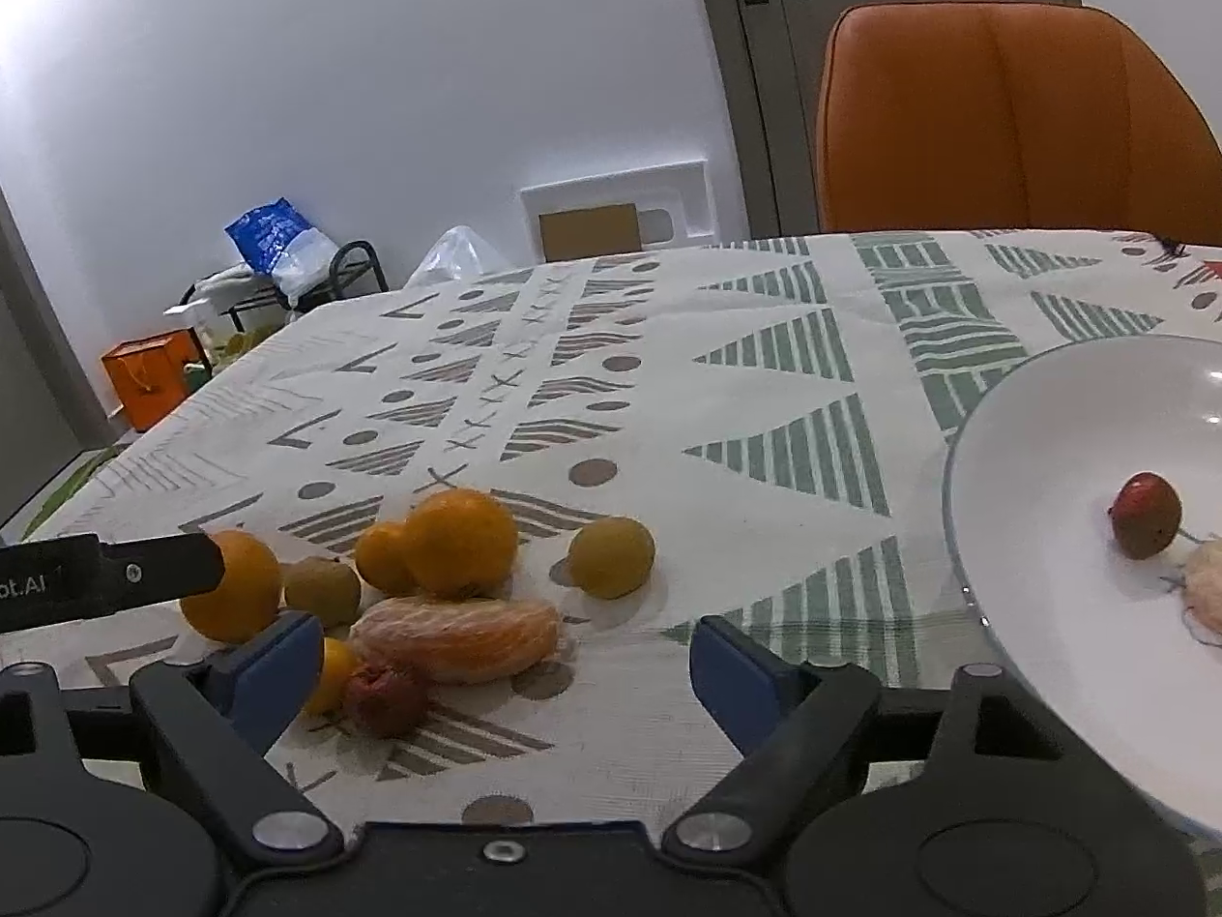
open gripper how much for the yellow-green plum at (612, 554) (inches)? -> 1.0 in.
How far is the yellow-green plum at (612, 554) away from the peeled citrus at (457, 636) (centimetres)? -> 5.3 cm.
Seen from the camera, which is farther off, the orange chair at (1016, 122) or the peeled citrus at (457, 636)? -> The orange chair.
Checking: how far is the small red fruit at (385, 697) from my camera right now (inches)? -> 7.6 in.
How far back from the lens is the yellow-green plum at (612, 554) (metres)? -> 0.218 m.
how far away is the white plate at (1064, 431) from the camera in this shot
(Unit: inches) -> 7.2 in.
